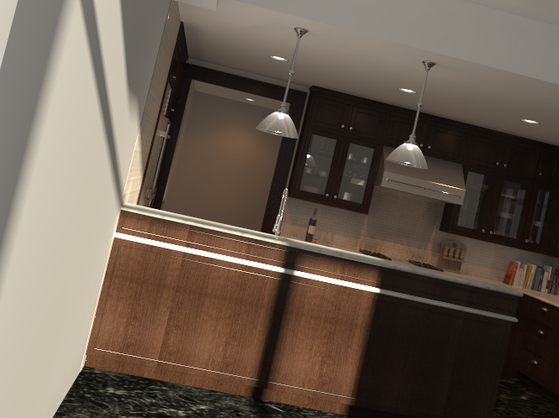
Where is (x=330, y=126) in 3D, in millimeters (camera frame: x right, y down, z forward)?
(564, -911, 8109)

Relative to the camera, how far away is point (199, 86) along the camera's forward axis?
1099 cm

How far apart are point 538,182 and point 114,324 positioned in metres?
5.36

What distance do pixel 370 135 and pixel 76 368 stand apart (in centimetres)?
452

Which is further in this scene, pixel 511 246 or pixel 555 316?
pixel 511 246

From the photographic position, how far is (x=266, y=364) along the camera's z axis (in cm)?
514

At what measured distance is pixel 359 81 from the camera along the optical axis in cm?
708

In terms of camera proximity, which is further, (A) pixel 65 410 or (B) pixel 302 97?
(B) pixel 302 97

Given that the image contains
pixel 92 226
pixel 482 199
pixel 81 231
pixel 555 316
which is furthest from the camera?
pixel 482 199

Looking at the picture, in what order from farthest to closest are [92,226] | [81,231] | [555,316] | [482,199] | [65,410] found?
[482,199]
[555,316]
[65,410]
[92,226]
[81,231]

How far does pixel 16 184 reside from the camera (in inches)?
78.4

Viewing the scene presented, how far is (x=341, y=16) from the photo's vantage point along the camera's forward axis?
4.96 metres

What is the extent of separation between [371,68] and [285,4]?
1.51 m

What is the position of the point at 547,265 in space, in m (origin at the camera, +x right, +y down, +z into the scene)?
(3.15, 0.67, 8.70)

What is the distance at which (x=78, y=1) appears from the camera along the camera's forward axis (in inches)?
84.9

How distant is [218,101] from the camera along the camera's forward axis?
11768 mm

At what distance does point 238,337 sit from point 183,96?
3.84 meters

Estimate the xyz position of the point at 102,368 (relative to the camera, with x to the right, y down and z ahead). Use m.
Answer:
(-1.17, 1.05, 5.10)

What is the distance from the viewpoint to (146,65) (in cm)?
436

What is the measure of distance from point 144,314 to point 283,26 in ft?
7.37

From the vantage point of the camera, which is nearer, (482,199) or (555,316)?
(555,316)

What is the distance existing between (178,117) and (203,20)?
2509 mm

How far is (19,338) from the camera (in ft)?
8.52
